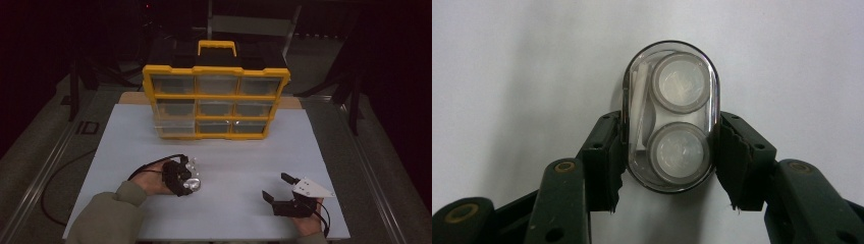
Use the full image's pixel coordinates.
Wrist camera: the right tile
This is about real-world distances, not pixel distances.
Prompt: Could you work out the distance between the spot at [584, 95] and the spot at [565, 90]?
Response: Around 1.0 cm, point to point.

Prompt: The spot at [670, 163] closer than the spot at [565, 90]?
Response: yes

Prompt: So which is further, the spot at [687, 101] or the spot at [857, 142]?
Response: The spot at [857, 142] is deeper.

